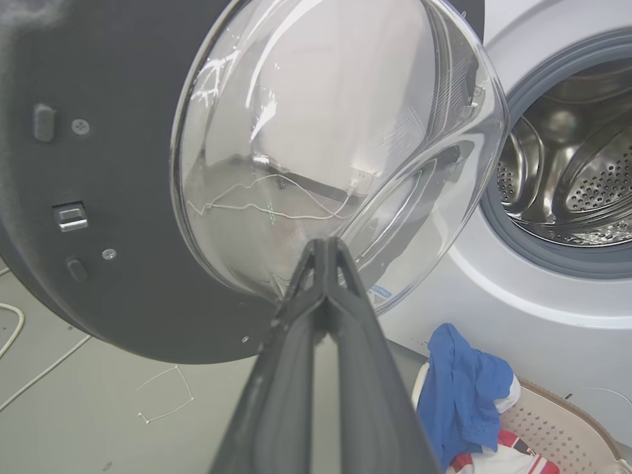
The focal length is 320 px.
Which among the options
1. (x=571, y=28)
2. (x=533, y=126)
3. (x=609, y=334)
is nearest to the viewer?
(x=571, y=28)

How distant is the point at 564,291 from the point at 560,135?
1.379 feet

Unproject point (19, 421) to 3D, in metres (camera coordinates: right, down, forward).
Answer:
(-0.474, 0.296, 0.518)

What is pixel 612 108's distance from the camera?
644 millimetres

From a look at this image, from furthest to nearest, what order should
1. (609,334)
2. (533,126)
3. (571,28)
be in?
(533,126) → (609,334) → (571,28)

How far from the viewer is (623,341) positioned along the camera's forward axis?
47.7 centimetres

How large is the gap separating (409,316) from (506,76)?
0.450 meters

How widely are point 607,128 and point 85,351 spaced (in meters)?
1.190

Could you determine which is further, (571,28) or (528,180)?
(528,180)

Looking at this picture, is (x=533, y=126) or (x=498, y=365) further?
(x=533, y=126)

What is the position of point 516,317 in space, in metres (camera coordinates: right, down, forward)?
(0.344, 0.140, 0.542)

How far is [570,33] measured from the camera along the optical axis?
1.205ft

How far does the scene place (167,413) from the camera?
1.848 ft

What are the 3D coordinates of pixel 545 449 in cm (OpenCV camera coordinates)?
(37.7, 35.2, 50.9)

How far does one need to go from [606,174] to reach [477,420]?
2.116 feet

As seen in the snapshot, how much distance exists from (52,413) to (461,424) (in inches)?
25.90

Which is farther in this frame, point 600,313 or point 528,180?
point 528,180

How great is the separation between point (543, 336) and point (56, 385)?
85.1cm

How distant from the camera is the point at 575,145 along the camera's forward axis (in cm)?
70.5

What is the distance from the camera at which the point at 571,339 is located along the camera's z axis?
0.516 metres

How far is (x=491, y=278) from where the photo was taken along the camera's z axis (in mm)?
549

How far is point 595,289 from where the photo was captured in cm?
48.1

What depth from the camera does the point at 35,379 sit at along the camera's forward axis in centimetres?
57.8
